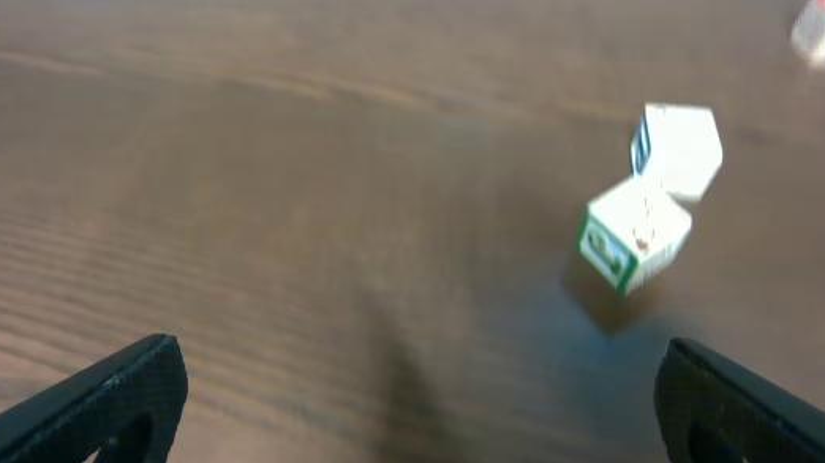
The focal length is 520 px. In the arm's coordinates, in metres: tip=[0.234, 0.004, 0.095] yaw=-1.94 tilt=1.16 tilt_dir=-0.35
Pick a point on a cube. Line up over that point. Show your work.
Cube: at (636, 228)
Going straight down, the gripper lands: below the picture
Error right in the picture ≈ 0.084 m
Error up in the picture ≈ 0.081 m
Picture right, in the arm's axes = (cos(yaw), sin(yaw)) = (cos(-1.94), sin(-1.94)) = (-0.361, -0.933)
Picture up, in the arm's axes = (-sin(yaw), cos(yaw)) = (0.933, -0.361)
Move = error right · picture right + error up · picture up = 0.084 · (-0.361, -0.933) + 0.081 · (0.933, -0.361) = (0.045, -0.108) m
New position = tip + move = (0.234, 0.004) + (0.045, -0.108) = (0.279, -0.104) m
Distance to move = √(0.045² + (-0.108)²) = 0.117 m
Already lined up (within 0.02 m)? 0.117 ≥ 0.02, so no
